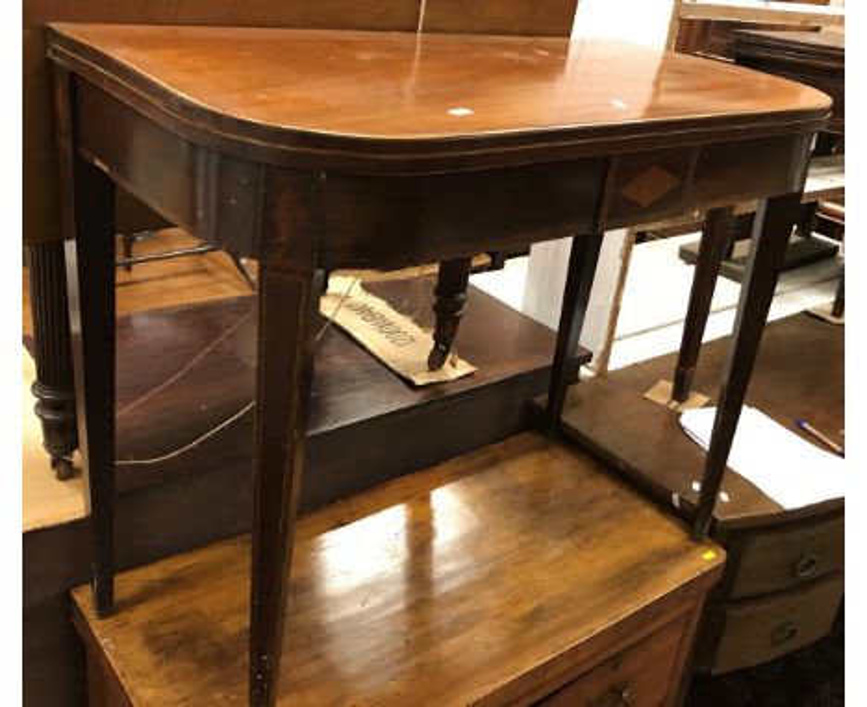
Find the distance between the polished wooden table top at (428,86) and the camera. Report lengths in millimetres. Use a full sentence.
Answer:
Along the camera's viewing axis, the polished wooden table top at (428,86) is 1519 millimetres out.
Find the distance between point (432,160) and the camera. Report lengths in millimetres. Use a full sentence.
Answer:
Along the camera's viewing axis, point (432,160) is 1392 millimetres out.
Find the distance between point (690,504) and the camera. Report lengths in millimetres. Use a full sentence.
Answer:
Along the camera's viewing axis, point (690,504) is 2029 millimetres out.
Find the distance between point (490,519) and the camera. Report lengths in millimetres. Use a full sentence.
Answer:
Along the camera's viewing axis, point (490,519) is 2000 millimetres out.
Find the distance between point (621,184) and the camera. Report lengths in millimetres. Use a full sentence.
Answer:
Along the camera's viewing axis, point (621,184) is 1557 millimetres out.
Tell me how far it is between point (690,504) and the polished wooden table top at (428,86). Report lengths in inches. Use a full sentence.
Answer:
The segment joining point (690,504) and the polished wooden table top at (428,86) has a length of 32.0 inches.
